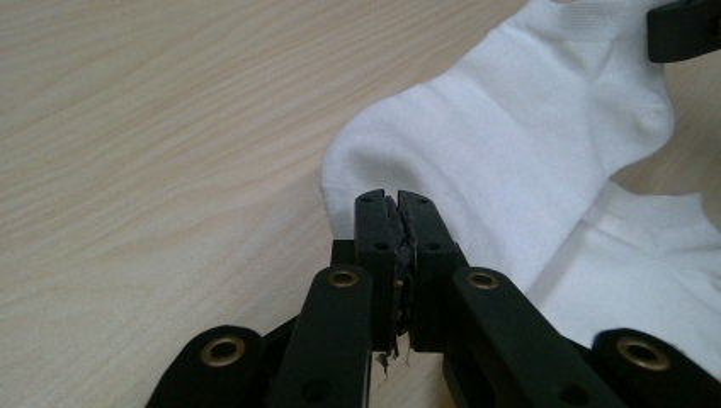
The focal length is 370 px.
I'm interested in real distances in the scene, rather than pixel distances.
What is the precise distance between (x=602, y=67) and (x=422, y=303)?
142 millimetres

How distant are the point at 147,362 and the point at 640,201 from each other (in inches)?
9.52

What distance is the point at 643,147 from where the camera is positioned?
16.2 cm

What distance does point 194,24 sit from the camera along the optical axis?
22.9 cm

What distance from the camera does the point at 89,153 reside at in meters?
0.170

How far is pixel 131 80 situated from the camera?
0.647 ft

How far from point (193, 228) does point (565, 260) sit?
0.549 feet

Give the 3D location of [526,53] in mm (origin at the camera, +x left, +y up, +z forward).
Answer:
(-71, 65, 157)

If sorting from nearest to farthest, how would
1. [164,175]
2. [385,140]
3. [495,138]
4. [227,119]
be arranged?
[385,140]
[495,138]
[164,175]
[227,119]

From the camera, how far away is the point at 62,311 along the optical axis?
5.29 inches

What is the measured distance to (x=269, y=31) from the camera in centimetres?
23.4

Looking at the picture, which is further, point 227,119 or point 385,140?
point 227,119

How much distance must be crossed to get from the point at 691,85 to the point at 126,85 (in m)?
0.363

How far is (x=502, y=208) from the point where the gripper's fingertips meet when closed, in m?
0.041

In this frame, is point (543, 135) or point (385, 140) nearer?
point (385, 140)

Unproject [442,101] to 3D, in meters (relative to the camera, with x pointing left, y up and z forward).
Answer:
(-0.031, 0.039, 0.138)

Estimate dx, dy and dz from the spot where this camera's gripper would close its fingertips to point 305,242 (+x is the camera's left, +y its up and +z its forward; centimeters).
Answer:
(3.4, -0.9, 4.7)

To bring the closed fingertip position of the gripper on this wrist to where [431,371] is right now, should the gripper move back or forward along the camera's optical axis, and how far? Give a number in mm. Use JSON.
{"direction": "forward", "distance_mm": 25}

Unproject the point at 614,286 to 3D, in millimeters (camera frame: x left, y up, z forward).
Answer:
(-116, -37, 167)

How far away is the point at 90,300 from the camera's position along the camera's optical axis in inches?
5.41

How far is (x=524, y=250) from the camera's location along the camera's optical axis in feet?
0.396

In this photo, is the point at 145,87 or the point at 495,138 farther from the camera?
the point at 145,87

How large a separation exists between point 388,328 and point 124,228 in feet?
0.428

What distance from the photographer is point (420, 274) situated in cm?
7.6

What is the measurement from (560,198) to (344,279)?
0.332ft

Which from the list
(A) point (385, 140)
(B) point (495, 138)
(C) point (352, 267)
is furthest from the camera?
(B) point (495, 138)

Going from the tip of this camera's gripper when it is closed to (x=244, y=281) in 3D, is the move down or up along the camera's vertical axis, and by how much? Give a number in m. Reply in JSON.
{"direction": "down", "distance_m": 0.024}
